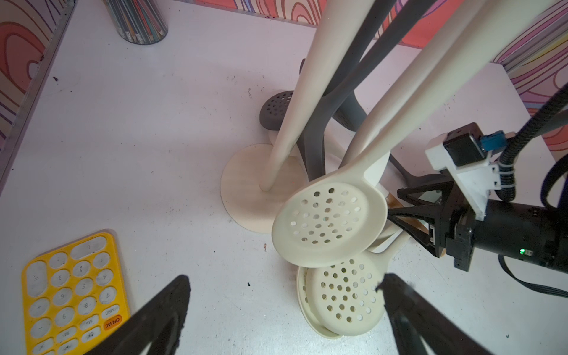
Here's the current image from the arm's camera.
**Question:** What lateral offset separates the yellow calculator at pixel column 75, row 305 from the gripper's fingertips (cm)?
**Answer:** Looks like 22.8cm to the left.

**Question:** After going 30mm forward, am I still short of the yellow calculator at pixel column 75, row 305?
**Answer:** yes

